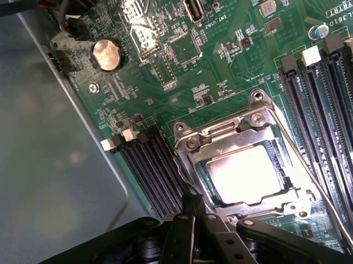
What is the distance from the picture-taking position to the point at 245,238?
0.093 m

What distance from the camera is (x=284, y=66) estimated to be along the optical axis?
0.355ft

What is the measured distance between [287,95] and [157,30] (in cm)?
9.0

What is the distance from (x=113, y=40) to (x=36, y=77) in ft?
0.184

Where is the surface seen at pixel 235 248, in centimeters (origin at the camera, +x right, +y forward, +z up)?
(2.1, 7.6, -4.0)

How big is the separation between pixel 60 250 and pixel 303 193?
0.157 metres

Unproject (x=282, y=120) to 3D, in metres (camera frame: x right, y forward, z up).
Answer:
(0.067, 0.135, 0.009)

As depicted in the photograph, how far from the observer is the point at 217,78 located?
0.451 feet

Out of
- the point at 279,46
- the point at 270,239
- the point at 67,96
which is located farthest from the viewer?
the point at 67,96

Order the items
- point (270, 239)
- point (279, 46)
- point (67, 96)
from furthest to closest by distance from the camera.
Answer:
1. point (67, 96)
2. point (279, 46)
3. point (270, 239)

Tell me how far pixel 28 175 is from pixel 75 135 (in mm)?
45

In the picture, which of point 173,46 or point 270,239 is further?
point 173,46

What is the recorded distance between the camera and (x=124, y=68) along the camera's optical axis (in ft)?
0.492

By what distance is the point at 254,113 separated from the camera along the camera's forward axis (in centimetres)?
13.4

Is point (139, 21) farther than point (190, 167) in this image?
No

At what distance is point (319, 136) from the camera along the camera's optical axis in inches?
5.22

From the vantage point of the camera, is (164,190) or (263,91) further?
(164,190)

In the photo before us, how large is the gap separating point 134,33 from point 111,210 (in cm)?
12.6

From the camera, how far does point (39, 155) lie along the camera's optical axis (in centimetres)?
12.5

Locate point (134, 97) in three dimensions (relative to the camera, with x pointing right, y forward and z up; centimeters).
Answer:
(-3.0, 15.6, 2.7)

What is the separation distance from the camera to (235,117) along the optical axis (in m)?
0.139

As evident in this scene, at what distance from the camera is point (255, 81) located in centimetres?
13.3
